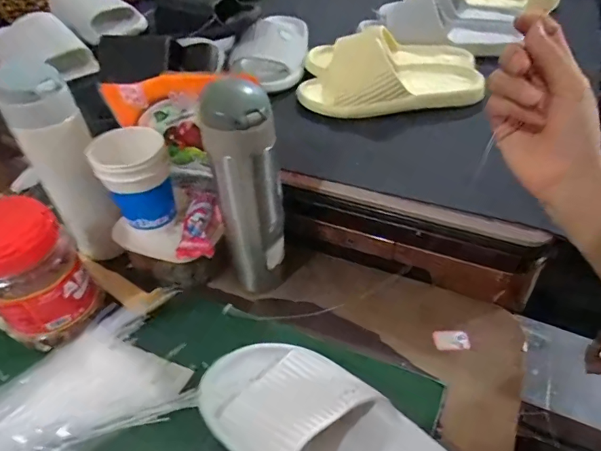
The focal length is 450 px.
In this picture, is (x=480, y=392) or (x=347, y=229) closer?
(x=480, y=392)

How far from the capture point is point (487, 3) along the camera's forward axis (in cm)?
85.0

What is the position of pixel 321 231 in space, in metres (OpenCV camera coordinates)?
(0.027, 0.007, 0.555)

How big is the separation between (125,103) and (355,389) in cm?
36.9

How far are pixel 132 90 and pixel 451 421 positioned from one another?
447 mm

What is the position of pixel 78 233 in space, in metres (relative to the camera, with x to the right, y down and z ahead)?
(-0.264, 0.010, 0.564)

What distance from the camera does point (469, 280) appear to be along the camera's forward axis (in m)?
0.492

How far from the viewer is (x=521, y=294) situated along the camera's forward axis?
0.472m

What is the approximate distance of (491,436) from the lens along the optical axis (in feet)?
1.248

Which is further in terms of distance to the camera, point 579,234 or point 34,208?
point 34,208

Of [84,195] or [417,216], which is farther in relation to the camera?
[84,195]

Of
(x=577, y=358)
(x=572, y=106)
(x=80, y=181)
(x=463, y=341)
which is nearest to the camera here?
(x=572, y=106)

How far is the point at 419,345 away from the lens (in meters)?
0.455

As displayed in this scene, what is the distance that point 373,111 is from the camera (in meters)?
0.599

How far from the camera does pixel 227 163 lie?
42.4 centimetres

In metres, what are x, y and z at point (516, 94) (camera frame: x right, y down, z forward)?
(0.154, -0.093, 0.311)

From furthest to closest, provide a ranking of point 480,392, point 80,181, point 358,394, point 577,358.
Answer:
point 577,358
point 80,181
point 480,392
point 358,394

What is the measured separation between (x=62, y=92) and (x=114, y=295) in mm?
221

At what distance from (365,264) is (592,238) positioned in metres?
0.274

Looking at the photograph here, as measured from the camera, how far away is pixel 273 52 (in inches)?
27.10

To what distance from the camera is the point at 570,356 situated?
1.202 metres

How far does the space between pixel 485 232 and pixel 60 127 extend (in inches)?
17.78

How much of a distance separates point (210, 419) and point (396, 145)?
1.228 feet
